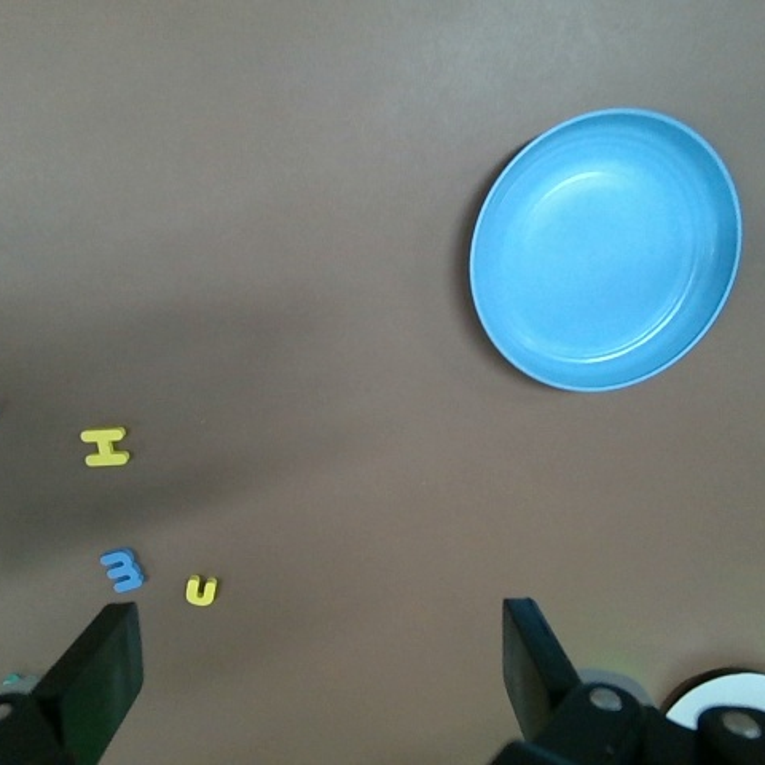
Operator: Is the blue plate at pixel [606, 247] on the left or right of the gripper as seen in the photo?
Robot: Right
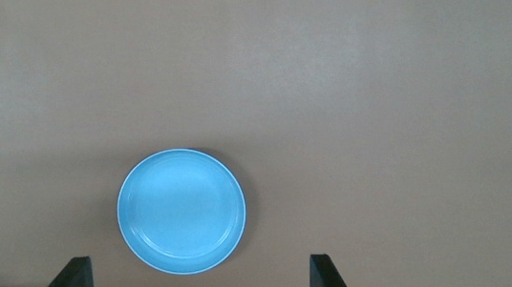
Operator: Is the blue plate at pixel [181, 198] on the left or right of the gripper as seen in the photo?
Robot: Left
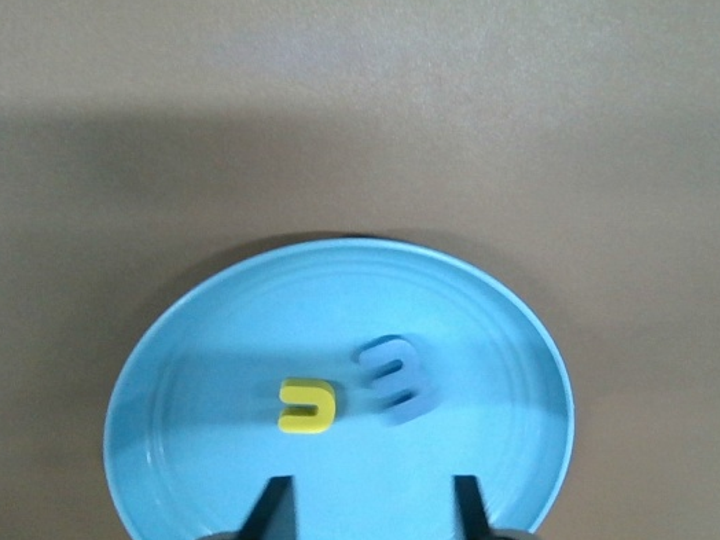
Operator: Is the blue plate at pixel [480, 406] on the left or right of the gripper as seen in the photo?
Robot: Right
